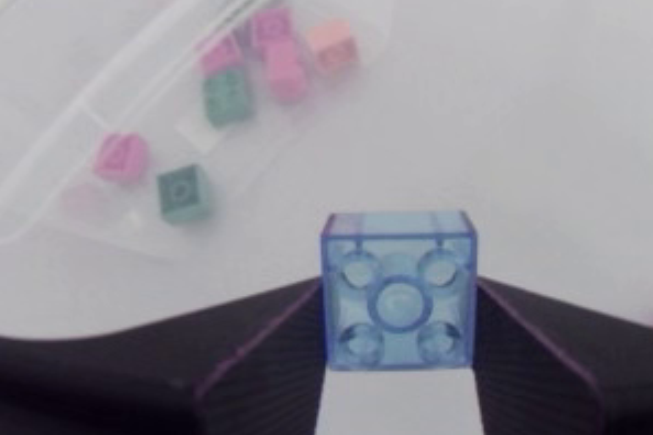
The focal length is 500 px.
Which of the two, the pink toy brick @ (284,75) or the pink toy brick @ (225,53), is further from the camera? pink toy brick @ (284,75)
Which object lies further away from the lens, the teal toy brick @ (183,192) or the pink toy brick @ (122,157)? teal toy brick
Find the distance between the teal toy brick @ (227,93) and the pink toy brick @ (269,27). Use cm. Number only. 3.9
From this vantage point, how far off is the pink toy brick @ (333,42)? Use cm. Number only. 30.0
